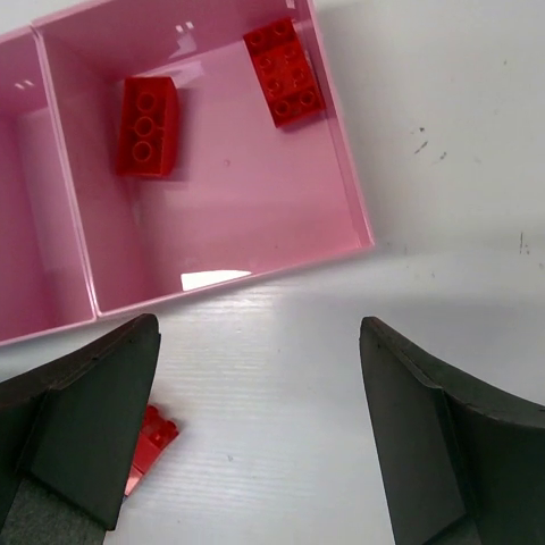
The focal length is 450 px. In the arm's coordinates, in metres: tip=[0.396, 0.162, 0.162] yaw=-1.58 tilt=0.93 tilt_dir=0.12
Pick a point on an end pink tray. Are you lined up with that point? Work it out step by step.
End pink tray: at (16, 97)
Going straight down, the gripper lands at: (303, 309)
Offset right in the image ~ -0.188 m
Offset up in the image ~ 0.140 m
Image right, in the arm's axes = (cos(yaw), sin(yaw)) = (cos(-1.58), sin(-1.58)) = (-0.009, -1.000)
Image up, in the arm's axes = (-sin(yaw), cos(yaw)) = (1.000, -0.009)
Move = offset right * image right + offset up * image up = -0.188 * (-0.009, -1.000) + 0.140 * (1.000, -0.009) = (0.142, 0.187) m
New position = tip + move = (0.396, 0.162) + (0.142, 0.187) = (0.538, 0.349) m
Distance to move = sqrt(0.142**2 + 0.187**2) = 0.235 m
Lined up (within 0.02 m)? 0.235 >= 0.02, so no
